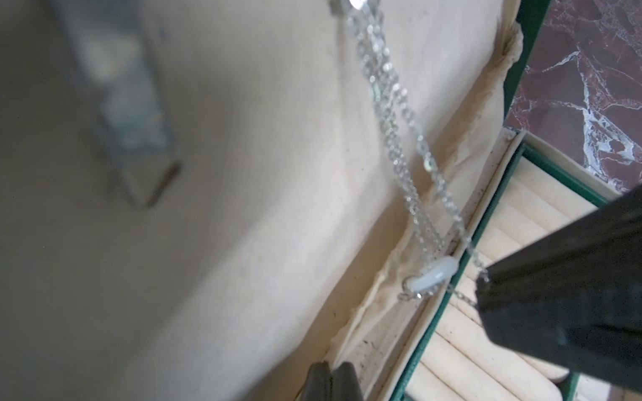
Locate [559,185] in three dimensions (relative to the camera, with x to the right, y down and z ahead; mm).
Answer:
(138, -8, 159)

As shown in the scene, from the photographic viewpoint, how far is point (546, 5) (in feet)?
0.401

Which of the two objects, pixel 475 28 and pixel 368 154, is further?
pixel 475 28

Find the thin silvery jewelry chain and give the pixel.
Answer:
(391,141)

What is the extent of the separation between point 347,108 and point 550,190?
6.24 inches

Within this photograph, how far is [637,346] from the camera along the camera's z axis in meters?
0.055

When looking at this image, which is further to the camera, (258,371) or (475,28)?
(475,28)

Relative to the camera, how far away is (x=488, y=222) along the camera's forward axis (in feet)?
0.487

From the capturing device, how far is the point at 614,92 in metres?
0.273

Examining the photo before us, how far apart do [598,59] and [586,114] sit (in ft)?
0.248

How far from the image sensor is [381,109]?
72mm

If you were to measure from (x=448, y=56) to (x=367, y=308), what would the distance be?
0.276 ft

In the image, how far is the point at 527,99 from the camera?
258mm

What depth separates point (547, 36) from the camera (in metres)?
0.292

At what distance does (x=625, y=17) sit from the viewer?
316 mm

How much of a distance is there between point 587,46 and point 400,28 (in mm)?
360

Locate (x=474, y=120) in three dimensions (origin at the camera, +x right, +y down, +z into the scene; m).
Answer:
(0.068, -0.033, 0.125)

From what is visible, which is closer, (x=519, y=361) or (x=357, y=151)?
(x=357, y=151)
